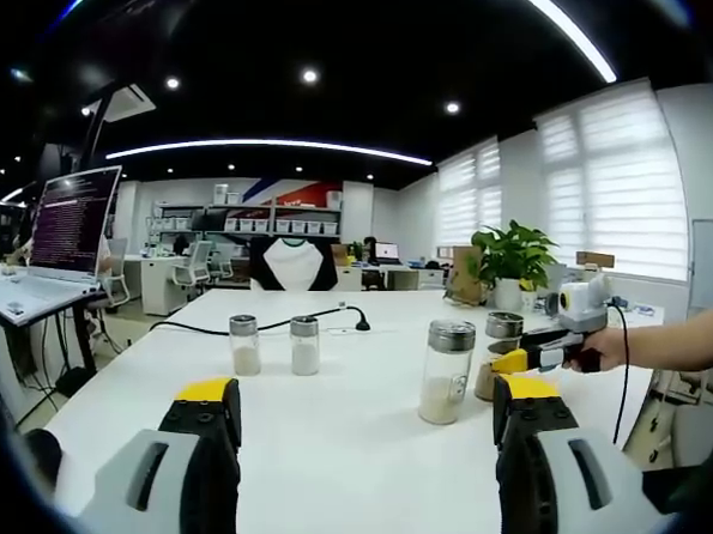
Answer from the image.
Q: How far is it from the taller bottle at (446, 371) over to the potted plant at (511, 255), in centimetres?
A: It comes to 75.0 centimetres.
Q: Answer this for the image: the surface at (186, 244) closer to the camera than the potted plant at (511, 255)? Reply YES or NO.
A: NO
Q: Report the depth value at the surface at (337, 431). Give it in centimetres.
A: Close to 23.5 centimetres.
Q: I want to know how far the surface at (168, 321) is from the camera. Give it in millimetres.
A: Around 491 millimetres.
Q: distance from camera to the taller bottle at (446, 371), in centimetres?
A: 23.9 centimetres.
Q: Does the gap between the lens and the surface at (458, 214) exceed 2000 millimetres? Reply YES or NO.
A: YES
